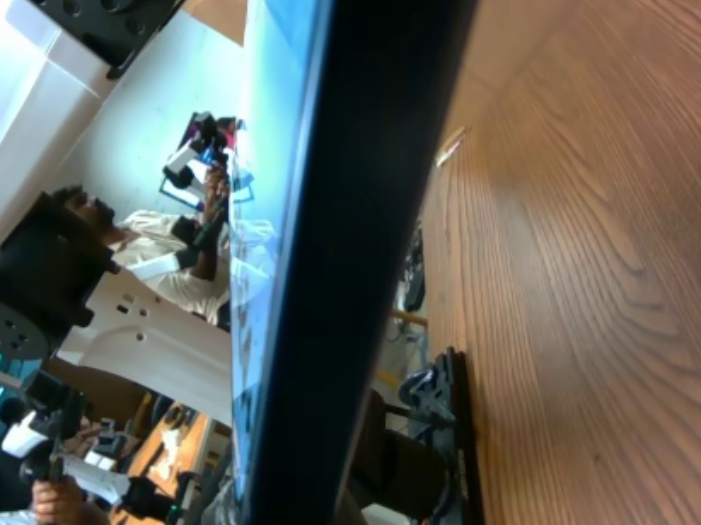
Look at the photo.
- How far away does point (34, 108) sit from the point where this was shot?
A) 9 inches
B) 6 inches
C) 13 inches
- A
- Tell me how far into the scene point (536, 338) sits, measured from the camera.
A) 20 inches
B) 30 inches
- A
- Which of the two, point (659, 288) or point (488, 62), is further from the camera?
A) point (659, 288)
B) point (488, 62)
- B
